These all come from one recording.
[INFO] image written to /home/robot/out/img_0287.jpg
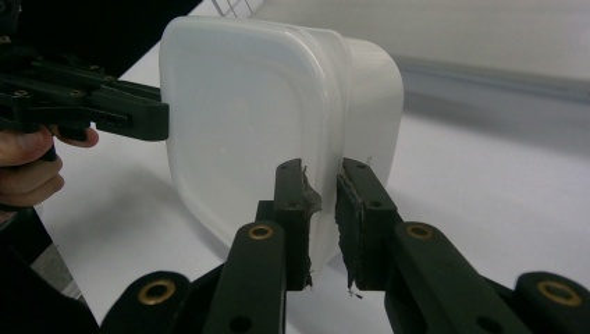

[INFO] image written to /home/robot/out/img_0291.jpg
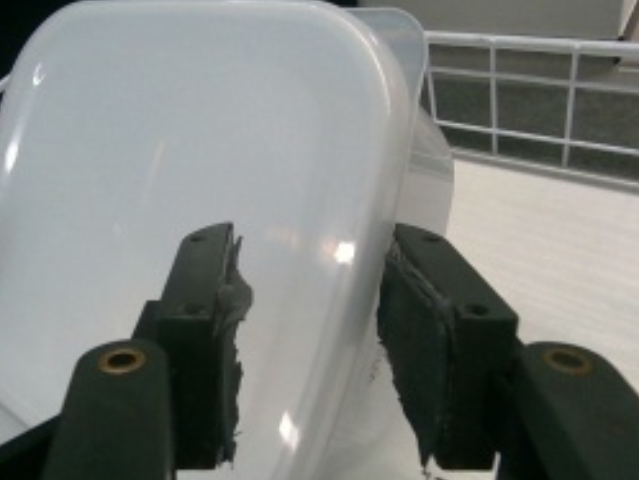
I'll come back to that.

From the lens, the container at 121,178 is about 0.160m away.
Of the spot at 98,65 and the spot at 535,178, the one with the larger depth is the spot at 535,178.
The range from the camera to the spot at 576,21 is 1.556m.
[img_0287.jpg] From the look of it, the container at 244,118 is 0.148m from the camera.
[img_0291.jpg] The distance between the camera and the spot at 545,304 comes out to 0.186m.
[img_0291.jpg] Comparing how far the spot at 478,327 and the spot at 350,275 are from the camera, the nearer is the spot at 478,327.
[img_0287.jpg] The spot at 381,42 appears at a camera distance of 0.263m.
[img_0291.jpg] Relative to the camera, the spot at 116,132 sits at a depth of 0.161m.
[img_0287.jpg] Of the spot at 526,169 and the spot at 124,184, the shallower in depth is the spot at 526,169.
